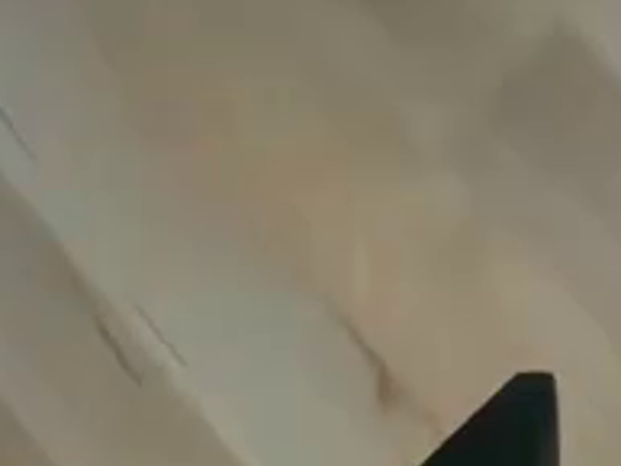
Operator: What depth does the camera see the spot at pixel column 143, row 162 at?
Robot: roughly 289 mm
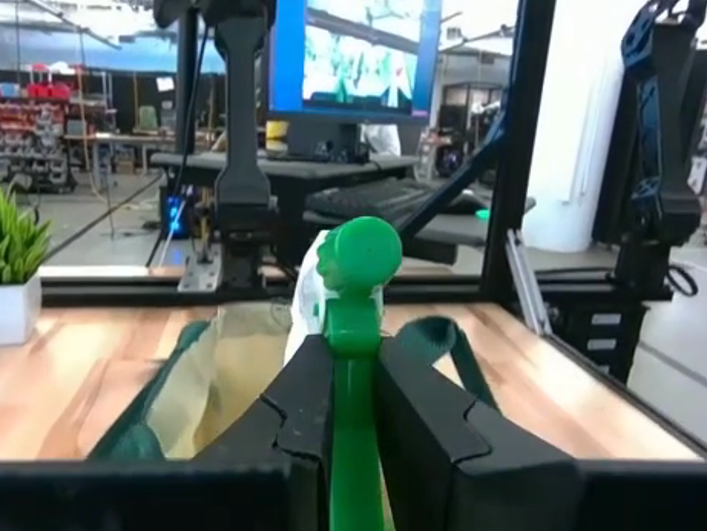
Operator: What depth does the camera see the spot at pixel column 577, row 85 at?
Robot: roughly 3512 mm
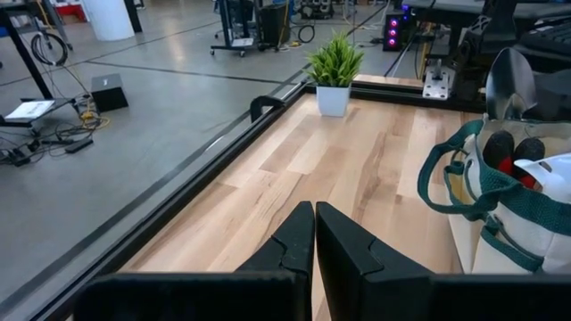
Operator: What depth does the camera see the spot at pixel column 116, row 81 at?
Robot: roughly 3044 mm
